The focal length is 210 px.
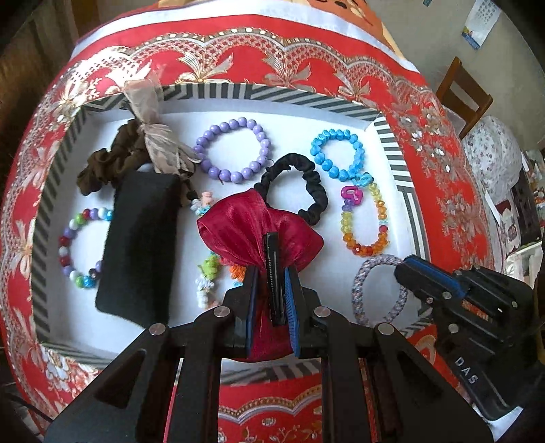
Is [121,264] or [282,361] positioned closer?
[121,264]

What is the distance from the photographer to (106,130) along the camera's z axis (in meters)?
0.155

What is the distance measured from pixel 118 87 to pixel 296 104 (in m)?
0.231

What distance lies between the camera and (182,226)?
0.485 ft

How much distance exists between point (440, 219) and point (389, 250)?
12.5cm

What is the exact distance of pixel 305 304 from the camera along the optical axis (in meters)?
0.086

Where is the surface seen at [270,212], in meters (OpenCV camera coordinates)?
(0.000, -0.007, 0.127)

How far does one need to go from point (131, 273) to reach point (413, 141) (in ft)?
1.213

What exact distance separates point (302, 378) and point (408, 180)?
0.657ft

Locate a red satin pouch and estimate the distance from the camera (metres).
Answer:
(252, 232), 0.126 metres

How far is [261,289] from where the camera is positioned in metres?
0.119

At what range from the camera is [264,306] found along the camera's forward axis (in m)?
0.117

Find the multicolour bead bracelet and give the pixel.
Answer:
(79, 247)

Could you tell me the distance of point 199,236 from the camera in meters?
0.150

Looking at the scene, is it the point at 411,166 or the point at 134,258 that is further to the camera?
the point at 411,166

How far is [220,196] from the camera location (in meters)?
0.161

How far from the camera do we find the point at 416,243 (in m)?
0.160

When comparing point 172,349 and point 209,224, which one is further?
point 209,224

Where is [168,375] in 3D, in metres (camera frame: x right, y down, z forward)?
(-0.036, 0.055, 0.054)
